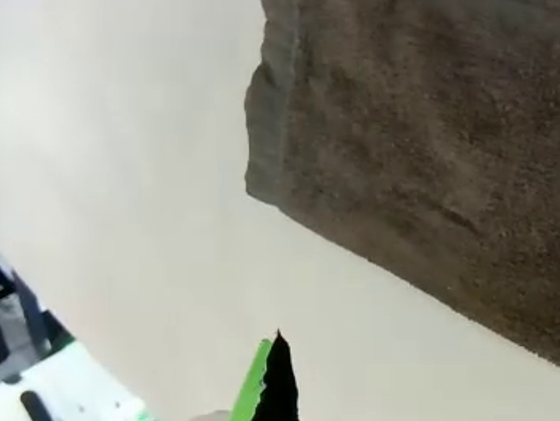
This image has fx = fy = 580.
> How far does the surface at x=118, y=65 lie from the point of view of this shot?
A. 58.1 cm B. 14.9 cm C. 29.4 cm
C
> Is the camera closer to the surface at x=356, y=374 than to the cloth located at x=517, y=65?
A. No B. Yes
A
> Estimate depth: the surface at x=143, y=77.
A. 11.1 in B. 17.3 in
A
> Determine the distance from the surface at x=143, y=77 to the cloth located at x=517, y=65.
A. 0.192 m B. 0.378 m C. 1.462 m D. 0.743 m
A
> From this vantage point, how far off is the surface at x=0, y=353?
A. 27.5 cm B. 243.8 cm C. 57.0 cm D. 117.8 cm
B
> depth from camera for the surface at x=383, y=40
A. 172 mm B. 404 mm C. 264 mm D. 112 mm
A
